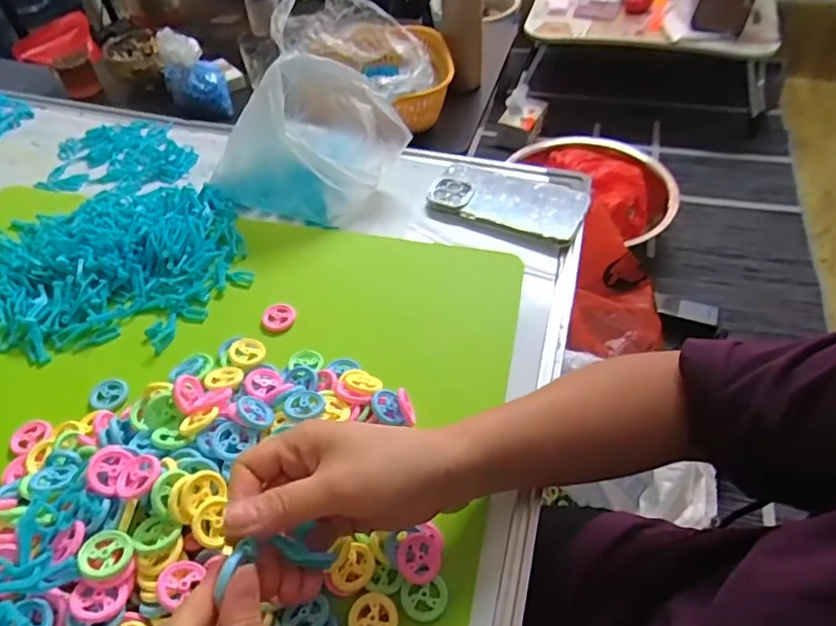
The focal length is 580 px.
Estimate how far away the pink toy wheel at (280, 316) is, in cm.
53.6
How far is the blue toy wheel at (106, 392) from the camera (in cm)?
48.6
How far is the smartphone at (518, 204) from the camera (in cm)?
63.8
